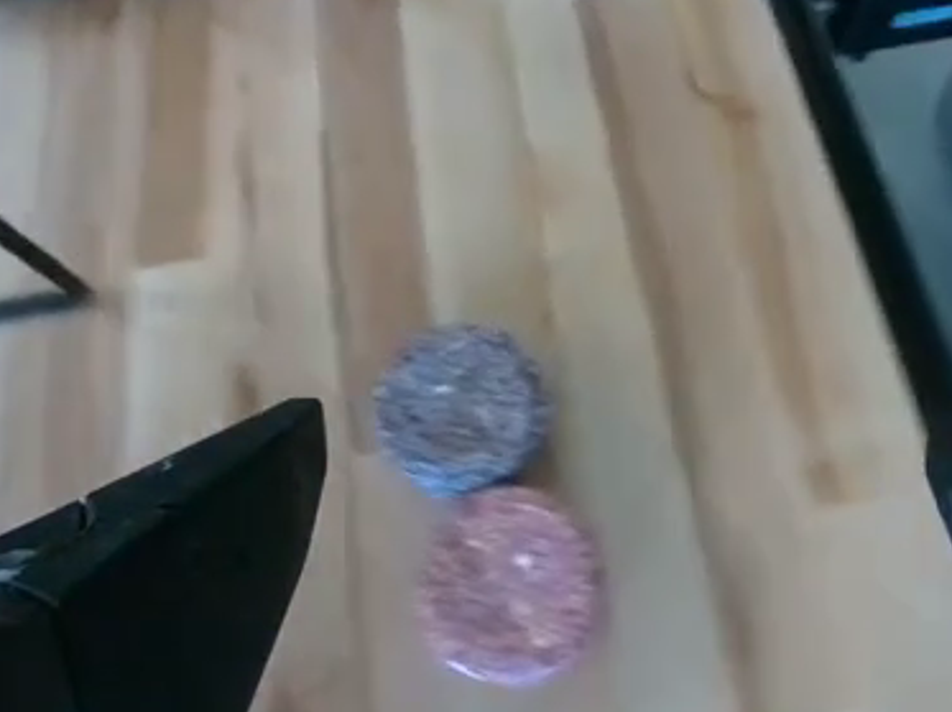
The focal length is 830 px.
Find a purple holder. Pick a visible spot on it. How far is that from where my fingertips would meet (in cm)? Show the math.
Where the fingertips would meet: pixel (631, 455), depth ≈ 11.0 cm
Purple holder: pixel (511, 585), depth ≈ 26.8 cm
Ahead = object depth − fingertip depth = 26.8 − 11.0 = 15.8 cm
Right of the fingertips ≈ -2.4 cm
Down from the fingertips ≈ 7.0 cm
Total distance = √(ahead² + right² + down²) = √(15.8² + (-2.4)² + 7.0²) = 17.4 cm
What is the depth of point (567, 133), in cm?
38.7
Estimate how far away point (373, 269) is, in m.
0.36
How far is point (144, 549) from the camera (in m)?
0.07
